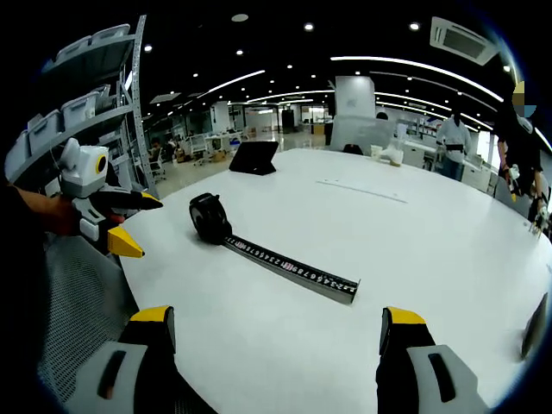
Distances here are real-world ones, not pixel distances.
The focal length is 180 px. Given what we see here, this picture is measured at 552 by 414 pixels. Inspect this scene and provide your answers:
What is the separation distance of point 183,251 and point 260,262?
16.0 centimetres

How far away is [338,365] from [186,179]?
3596 mm

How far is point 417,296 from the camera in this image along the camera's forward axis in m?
0.187

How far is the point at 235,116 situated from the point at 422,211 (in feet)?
17.656

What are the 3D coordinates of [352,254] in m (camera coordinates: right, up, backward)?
(0.120, -0.056, -0.279)

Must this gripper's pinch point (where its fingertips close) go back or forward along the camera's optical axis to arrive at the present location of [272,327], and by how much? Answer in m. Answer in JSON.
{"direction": "forward", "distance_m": 0.059}

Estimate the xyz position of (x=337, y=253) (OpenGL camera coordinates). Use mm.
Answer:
(96, -55, -284)

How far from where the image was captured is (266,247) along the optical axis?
31.2 cm

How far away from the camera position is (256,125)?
458.2cm

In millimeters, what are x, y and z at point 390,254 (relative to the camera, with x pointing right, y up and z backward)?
(191, -59, -267)

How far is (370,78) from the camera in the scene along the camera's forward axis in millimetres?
3380

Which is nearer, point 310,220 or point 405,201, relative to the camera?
point 310,220

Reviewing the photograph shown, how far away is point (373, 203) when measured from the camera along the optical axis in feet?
1.382

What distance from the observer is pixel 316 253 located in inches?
11.37

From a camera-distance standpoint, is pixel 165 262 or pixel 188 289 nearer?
pixel 188 289

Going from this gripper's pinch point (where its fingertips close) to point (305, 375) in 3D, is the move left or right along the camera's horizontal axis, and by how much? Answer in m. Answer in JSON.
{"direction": "right", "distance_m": 0.023}

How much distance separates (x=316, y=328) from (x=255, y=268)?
129mm

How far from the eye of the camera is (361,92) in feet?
11.927

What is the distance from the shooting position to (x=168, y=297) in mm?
222

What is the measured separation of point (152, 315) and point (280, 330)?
0.147m

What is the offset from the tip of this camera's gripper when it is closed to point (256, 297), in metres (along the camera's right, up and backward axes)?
(-0.033, -0.040, -0.099)

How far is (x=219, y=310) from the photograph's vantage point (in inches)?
8.14

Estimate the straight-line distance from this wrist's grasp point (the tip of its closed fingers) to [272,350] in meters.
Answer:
0.086

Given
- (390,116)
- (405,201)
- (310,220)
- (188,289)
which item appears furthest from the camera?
(390,116)

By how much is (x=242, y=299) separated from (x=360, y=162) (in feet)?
2.658

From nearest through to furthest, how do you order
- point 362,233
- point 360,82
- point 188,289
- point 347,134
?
1. point 188,289
2. point 362,233
3. point 347,134
4. point 360,82

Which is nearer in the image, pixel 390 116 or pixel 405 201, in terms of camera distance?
pixel 405 201
